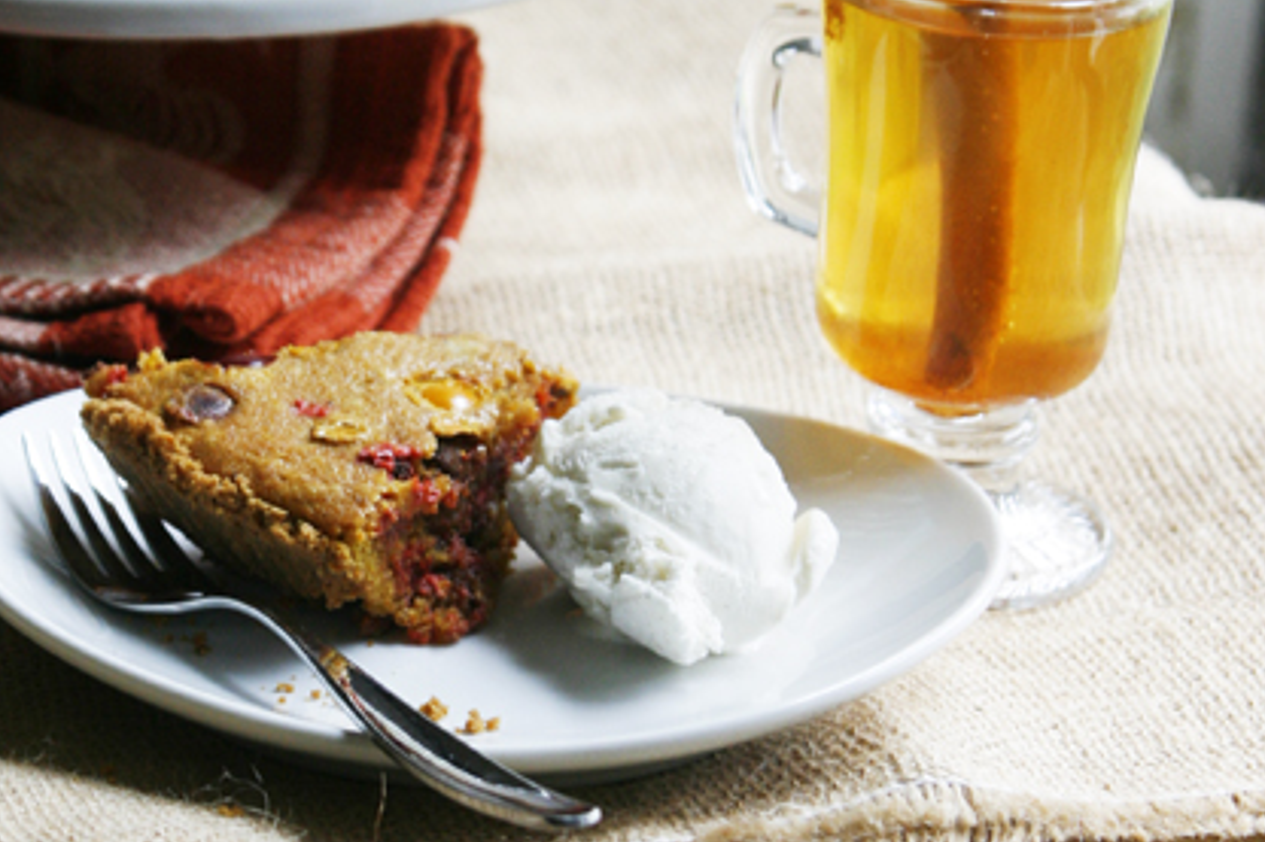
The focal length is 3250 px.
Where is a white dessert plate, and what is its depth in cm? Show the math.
Pixel: (530, 633)
Opposite edges: (1, 615), (986, 606)
Apparent size = sqrt((986 - 1)^2 + (615 - 606)^2) = 985 px
Physical size: about 16.9 cm
Depth = focal length * physical size / apparent size = 3250 * 16.9 / 985 = 55.8 cm
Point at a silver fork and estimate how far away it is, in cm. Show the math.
Pixel: (190, 582)
Opposite edges: (25, 454), (567, 831)
Apparent size = sqrt((567 - 25)^2 + (831 - 454)^2) = 660 px
Physical size: about 11.5 cm
Depth = focal length * physical size / apparent size = 3250 * 11.5 / 660 = 56.6 cm
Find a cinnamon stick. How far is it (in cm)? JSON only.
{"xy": [974, 150], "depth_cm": 60.0}
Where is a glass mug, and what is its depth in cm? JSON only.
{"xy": [968, 189], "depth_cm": 60.2}
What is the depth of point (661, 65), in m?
0.872
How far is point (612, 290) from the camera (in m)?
0.724
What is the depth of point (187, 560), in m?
0.579
